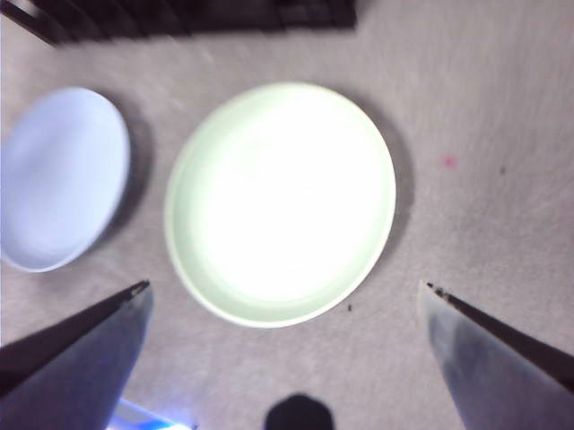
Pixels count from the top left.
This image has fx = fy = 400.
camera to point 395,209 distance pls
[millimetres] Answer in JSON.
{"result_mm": 313}
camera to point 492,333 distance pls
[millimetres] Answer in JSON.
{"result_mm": 98}
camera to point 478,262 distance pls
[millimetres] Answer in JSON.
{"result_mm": 283}
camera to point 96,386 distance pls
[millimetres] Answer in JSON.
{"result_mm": 89}
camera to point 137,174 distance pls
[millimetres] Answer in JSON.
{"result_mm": 416}
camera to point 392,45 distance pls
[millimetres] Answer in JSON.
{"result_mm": 343}
